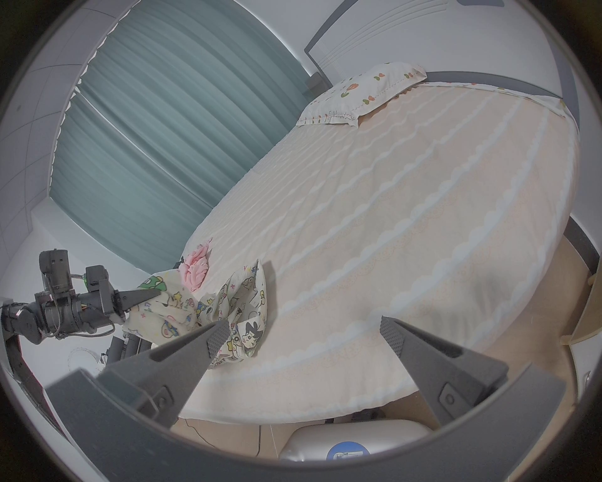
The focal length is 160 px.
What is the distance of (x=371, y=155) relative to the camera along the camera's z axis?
1.012ft

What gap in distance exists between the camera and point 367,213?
0.239m

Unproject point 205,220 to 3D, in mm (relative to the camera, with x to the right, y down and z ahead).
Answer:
(-911, -196, 1407)

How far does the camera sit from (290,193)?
45.0 centimetres

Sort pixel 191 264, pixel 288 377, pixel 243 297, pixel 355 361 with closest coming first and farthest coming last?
pixel 355 361 < pixel 288 377 < pixel 243 297 < pixel 191 264

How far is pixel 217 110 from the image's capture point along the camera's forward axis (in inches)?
44.01

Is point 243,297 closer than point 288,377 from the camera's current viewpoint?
No

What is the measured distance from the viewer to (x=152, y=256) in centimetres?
177.5

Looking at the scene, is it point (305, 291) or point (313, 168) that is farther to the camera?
point (313, 168)

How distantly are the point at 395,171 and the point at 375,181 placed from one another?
40 millimetres

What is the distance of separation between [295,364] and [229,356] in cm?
12.2

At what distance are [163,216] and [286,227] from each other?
6.508ft

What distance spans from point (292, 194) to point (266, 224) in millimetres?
111

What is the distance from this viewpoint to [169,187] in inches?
54.58

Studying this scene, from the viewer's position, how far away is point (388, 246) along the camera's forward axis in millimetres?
189

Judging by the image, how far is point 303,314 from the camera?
0.212m

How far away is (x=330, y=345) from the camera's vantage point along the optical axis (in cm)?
16.5

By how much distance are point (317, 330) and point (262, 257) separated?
21.8cm

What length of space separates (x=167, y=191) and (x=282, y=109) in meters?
1.461

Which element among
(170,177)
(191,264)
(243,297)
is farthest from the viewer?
(170,177)

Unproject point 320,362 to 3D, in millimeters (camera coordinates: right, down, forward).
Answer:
(23, 137, 158)

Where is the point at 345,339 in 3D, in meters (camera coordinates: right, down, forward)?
(0.049, 0.108, 0.160)

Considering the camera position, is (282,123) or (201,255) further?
(282,123)
